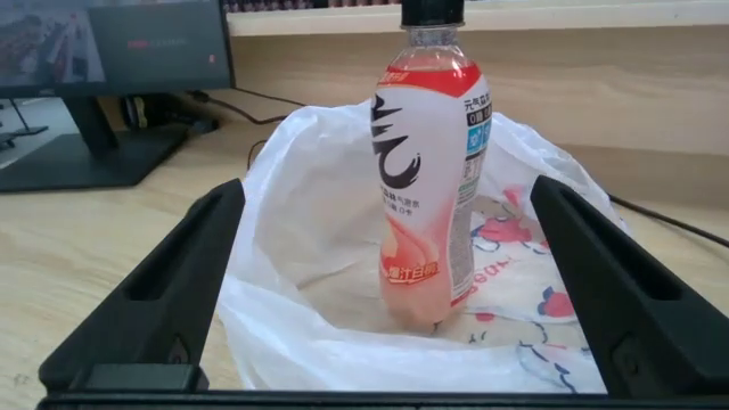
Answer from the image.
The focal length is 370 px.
In this picture, how far from the camera is the spot at pixel (x=40, y=178)?
49.8 centimeters
Pick the nearer of the spot at pixel (x=303, y=88) and the spot at pixel (x=611, y=140).
the spot at pixel (x=611, y=140)
Compute the depth of the spot at pixel (x=409, y=115) in camera coordinates.
17.9 centimeters
